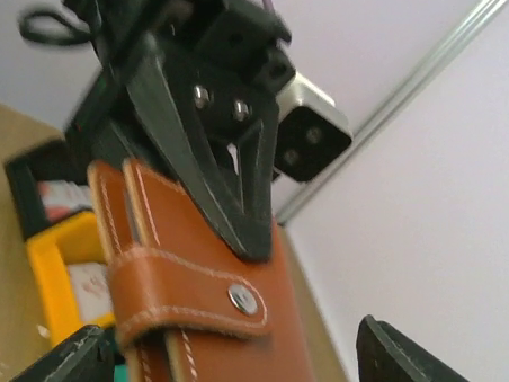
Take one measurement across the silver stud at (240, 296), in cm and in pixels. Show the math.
Actual size ≈ 1.1 cm
Edges: (230, 286), (256, 311)
Size in the image = sqrt((256 - 230)^2 + (311 - 286)^2) = 36 px
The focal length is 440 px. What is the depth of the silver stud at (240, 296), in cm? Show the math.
Distance from the camera = focal length * actual size / size in the image = 440 * 1.1 / 36 = 13.4 cm
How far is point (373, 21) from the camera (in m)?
0.725
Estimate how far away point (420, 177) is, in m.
0.731
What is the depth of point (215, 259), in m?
0.132
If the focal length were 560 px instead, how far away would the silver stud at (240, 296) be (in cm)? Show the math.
Distance from the camera = focal length * actual size / size in the image = 560 * 1.1 / 36 = 17.1 cm
